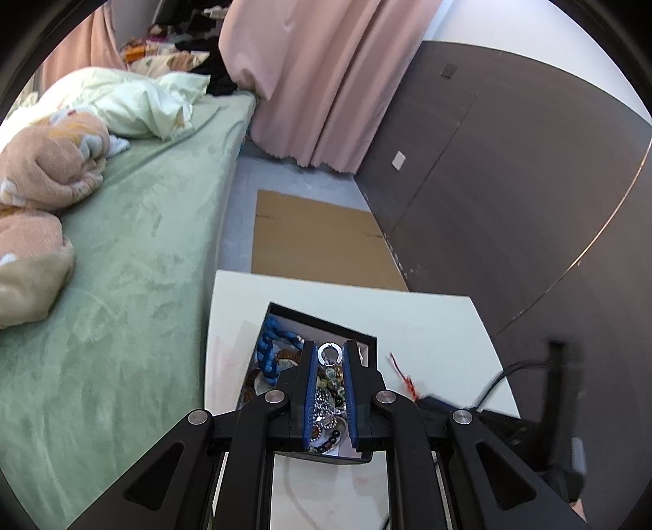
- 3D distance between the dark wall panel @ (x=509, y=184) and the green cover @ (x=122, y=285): 98.9cm
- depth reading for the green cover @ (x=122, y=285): 20.8cm
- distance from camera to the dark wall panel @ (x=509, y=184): 62.4cm
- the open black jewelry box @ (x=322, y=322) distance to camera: 21.8cm
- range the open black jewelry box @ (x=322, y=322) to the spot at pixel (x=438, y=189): 97.7cm
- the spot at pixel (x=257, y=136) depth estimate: 129.6cm
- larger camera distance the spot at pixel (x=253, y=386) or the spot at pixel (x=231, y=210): The spot at pixel (x=231, y=210)
